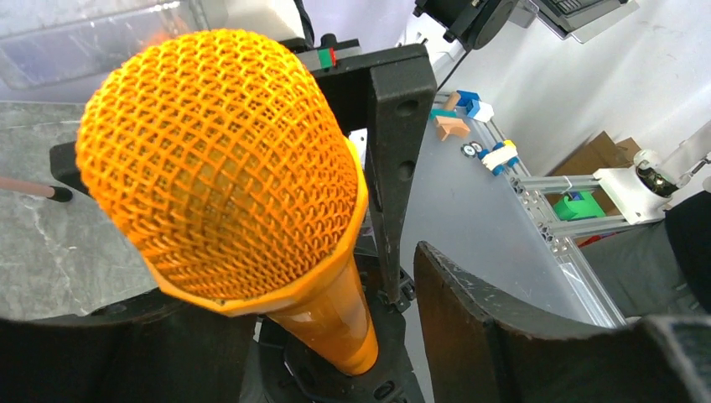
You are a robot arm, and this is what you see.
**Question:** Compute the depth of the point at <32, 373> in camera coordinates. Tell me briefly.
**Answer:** Roughly 45 millimetres.

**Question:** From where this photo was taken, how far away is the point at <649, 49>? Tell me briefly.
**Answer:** 1233 millimetres.

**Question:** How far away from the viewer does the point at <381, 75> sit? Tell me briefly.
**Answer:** 118 millimetres, roughly.

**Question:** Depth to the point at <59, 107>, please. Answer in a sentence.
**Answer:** It's 557 millimetres away.

